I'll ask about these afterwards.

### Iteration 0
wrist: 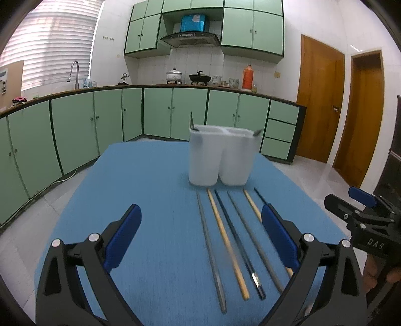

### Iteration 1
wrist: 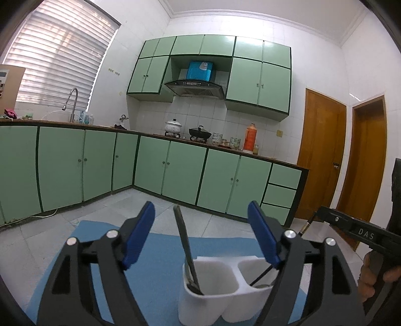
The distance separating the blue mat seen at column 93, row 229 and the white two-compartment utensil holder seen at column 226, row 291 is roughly 0.38 metres.
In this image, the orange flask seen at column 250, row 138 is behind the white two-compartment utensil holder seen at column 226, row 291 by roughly 1.49 metres.
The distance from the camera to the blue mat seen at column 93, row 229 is 0.33 metres.
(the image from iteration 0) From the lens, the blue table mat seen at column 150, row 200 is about 0.28 metres away.
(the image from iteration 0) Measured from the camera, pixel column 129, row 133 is 1.87 metres away.
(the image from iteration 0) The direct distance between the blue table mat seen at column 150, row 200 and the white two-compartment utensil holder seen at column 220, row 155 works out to 0.17 metres.
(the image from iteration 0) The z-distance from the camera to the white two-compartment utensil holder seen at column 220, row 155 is 0.32 metres.
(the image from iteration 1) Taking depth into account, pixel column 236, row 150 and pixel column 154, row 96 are 1.48 metres apart.
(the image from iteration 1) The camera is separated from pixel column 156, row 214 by 1.51 metres.
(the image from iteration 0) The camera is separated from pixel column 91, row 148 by 1.26 metres.
